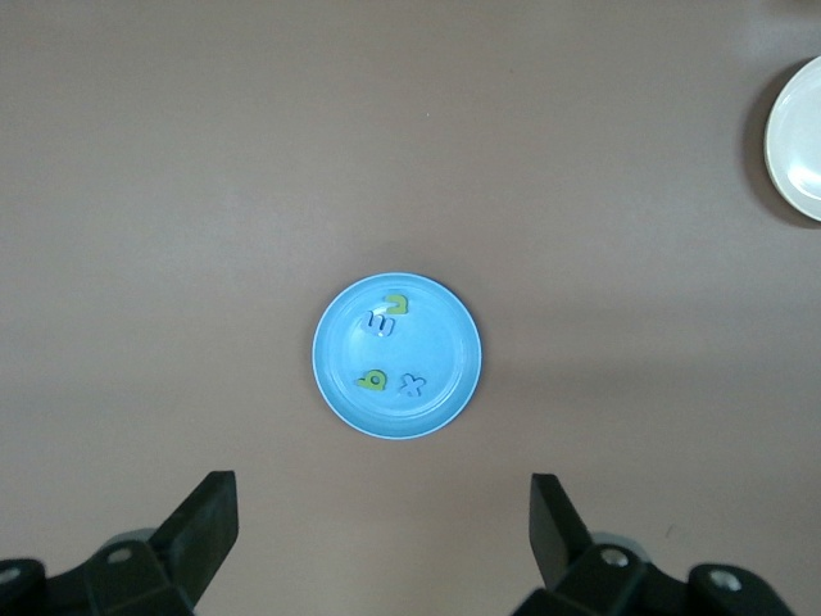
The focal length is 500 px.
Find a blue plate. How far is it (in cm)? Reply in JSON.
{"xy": [398, 349], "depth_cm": 61.0}
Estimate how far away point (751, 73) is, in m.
0.583
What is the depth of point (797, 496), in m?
0.626
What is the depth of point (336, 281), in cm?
60.9
